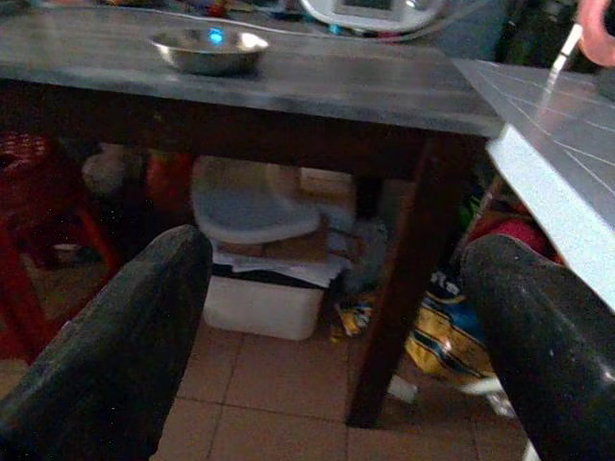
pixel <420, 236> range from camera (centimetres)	49
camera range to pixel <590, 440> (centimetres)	6
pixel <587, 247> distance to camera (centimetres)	24
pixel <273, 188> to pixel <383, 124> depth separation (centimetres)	57
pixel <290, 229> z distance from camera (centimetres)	87
